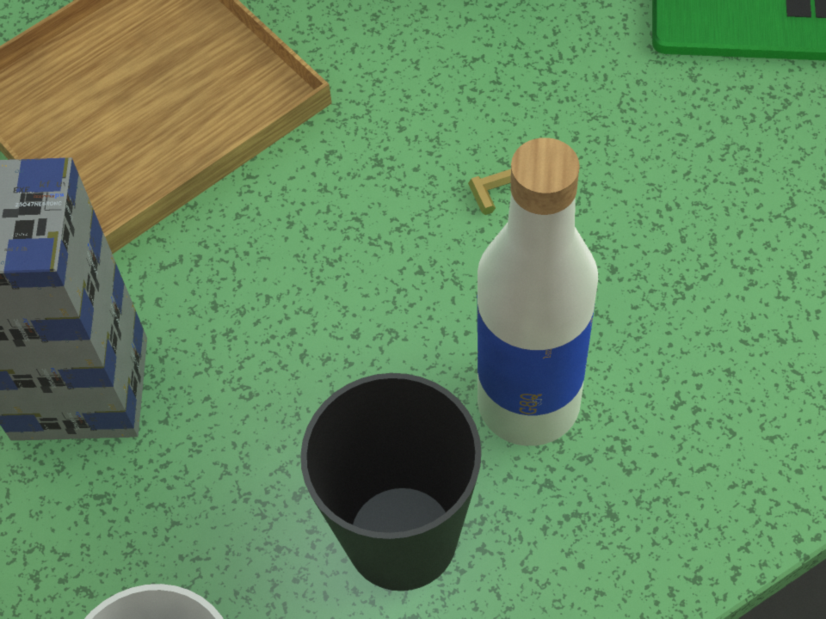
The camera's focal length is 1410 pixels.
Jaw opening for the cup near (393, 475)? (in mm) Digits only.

85

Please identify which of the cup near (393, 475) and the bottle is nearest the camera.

bottle

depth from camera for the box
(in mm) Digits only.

695

